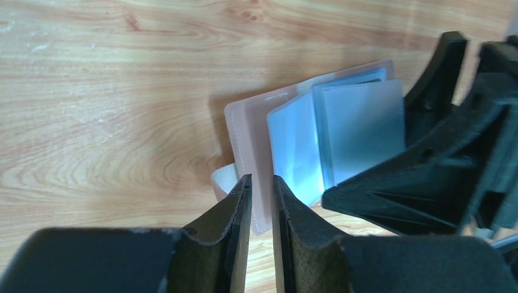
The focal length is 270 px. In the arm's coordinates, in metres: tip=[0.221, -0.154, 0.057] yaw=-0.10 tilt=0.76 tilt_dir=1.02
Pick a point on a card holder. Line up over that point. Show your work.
Card holder: pixel (247, 111)
Going straight down, the gripper lands at: (236, 159)
Offset right in the image ≈ 0.009 m
Offset up in the image ≈ 0.035 m
Image right, in the arm's axes = (cos(yaw), sin(yaw)) = (cos(-0.10), sin(-0.10)) = (0.995, -0.100)
Image up, in the arm's axes = (-sin(yaw), cos(yaw)) = (0.100, 0.995)
Move = offset right · image right + offset up · image up = 0.009 · (0.995, -0.100) + 0.035 · (0.100, 0.995) = (0.012, 0.034) m
New position = tip + move = (0.221, -0.154) + (0.012, 0.034) = (0.233, -0.120) m
Distance to move = √(0.012² + 0.034²) = 0.036 m
Already lined up (within 0.02 m)? 0.036 ≥ 0.02, so no
